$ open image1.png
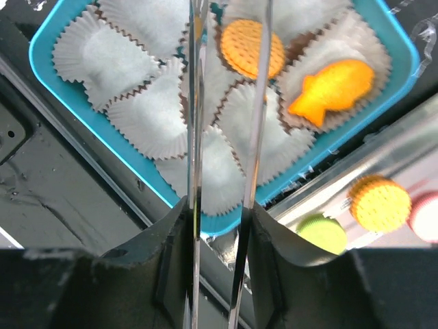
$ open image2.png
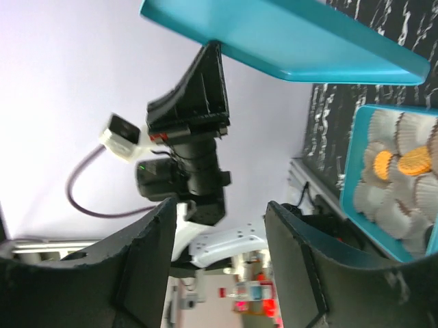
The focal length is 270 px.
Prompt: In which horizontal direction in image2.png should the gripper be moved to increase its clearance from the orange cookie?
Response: left

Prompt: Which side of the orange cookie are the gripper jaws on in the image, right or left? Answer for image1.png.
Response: left

